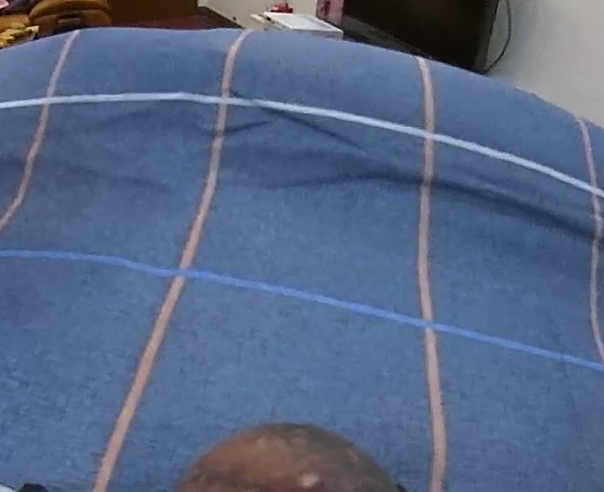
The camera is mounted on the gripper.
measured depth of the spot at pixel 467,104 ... 8 inches.
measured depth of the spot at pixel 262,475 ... 3 inches.
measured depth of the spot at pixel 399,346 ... 6 inches.
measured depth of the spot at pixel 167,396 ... 5 inches.
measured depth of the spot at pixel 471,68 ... 54 inches.
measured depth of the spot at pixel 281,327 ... 6 inches.
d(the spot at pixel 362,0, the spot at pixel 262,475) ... 78 inches.
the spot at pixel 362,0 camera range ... 69 inches.
